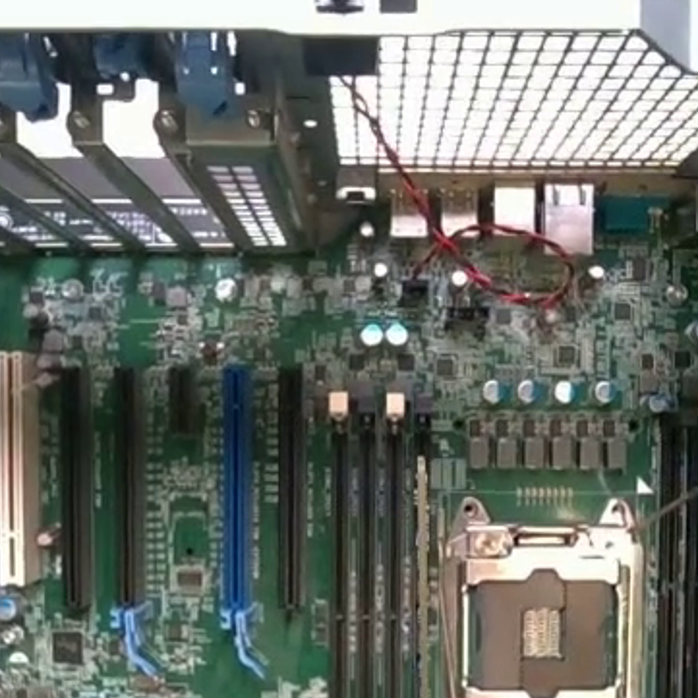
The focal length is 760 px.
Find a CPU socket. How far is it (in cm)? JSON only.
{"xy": [546, 596], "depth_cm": 29.1}
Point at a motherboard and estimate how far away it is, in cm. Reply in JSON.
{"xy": [269, 509], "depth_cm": 29.2}
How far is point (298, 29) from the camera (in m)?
0.137
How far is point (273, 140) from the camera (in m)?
0.179
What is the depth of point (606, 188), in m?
0.266
